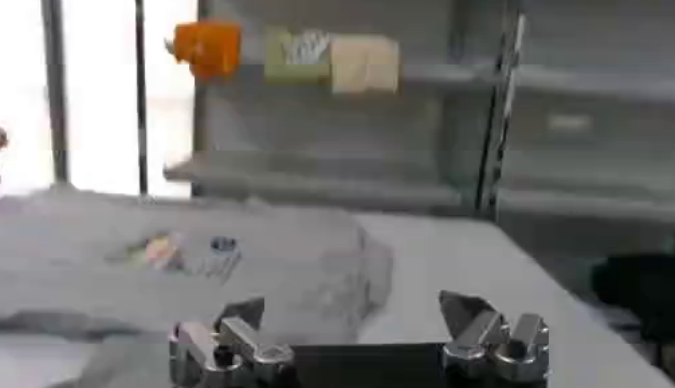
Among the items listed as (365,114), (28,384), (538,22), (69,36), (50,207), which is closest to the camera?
(28,384)

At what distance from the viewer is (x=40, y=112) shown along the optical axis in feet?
6.442

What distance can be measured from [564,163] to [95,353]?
1.495 meters

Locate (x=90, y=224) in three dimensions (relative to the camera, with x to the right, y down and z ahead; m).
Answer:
(-0.291, 0.037, 0.525)

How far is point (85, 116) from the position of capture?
1925mm

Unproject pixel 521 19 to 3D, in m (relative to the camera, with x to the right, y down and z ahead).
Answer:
(0.454, -0.429, 1.102)

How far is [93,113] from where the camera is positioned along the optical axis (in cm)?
192.0

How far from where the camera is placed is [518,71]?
115.9 centimetres

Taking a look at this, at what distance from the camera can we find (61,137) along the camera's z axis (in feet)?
6.411

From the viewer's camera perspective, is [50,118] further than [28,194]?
Yes

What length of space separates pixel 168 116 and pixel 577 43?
5.028 ft

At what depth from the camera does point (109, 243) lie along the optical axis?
47.8 centimetres

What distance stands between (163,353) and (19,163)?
2.181 metres

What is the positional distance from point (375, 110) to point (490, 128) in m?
0.449

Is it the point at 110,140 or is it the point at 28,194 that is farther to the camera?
the point at 110,140

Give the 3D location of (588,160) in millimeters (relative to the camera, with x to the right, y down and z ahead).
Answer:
(839, -111, 1469)

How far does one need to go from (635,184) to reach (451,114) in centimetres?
60.4

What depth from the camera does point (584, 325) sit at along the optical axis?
0.388 meters

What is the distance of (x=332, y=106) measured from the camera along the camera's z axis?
152.3 centimetres

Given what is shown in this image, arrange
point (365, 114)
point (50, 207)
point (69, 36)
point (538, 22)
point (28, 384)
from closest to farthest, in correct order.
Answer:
point (28, 384)
point (50, 207)
point (538, 22)
point (365, 114)
point (69, 36)

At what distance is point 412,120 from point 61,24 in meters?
1.479

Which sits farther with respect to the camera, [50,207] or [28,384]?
[50,207]

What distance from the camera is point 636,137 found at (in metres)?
1.512
